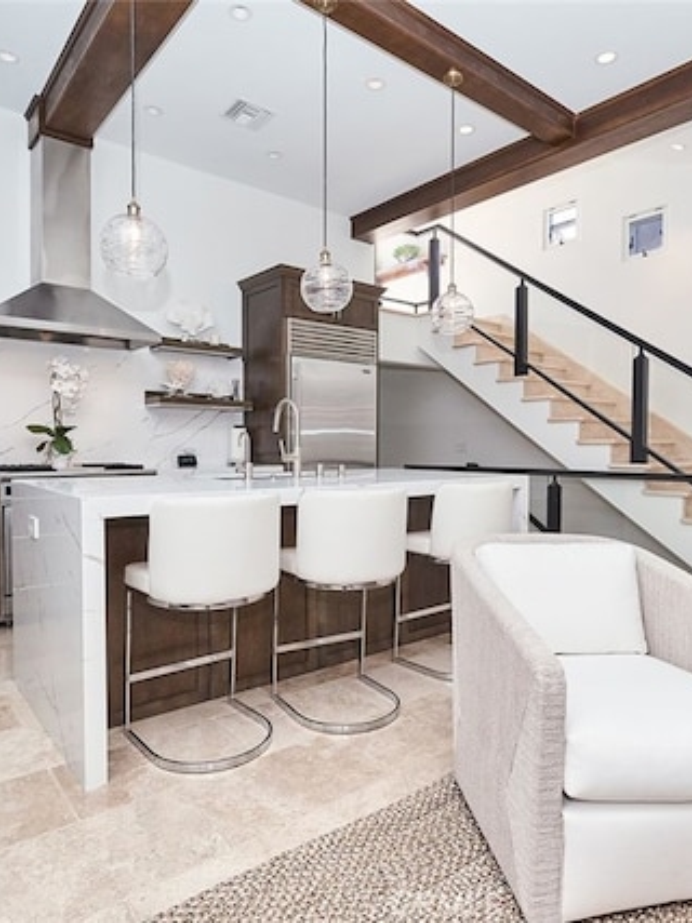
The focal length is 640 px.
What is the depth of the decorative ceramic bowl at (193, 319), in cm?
518.2
